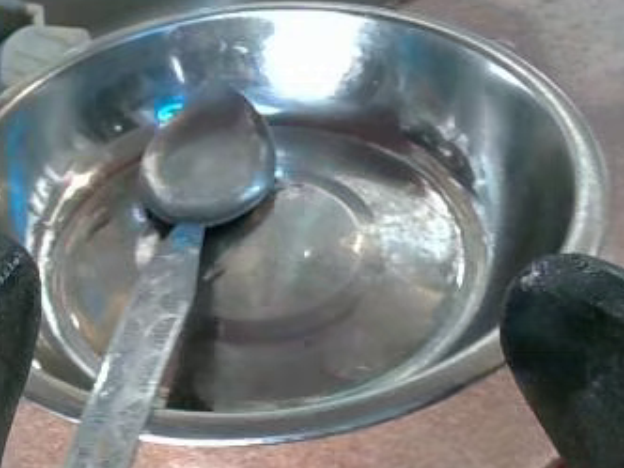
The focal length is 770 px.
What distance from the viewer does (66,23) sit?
0.543 meters

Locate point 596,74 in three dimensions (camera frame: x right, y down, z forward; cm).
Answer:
(8.7, -5.0, 24.4)

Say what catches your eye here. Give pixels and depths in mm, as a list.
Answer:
- spoon [158,273]: 158 mm

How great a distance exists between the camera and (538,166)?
18.0 centimetres

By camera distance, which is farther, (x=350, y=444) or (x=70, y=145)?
(x=70, y=145)

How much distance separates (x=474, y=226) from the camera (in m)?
0.192

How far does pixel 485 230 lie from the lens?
7.30 inches

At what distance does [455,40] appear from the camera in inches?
8.05

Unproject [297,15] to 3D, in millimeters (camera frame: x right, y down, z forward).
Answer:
(-5, -64, 220)

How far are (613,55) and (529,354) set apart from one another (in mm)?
181

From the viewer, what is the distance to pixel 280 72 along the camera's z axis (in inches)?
8.77

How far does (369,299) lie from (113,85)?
9.6cm

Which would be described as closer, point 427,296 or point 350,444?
point 350,444

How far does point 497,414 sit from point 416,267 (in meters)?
0.042

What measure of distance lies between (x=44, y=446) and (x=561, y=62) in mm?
193

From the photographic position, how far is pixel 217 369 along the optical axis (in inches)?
6.51

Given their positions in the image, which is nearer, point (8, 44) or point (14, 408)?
point (14, 408)

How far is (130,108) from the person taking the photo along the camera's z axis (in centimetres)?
21.3
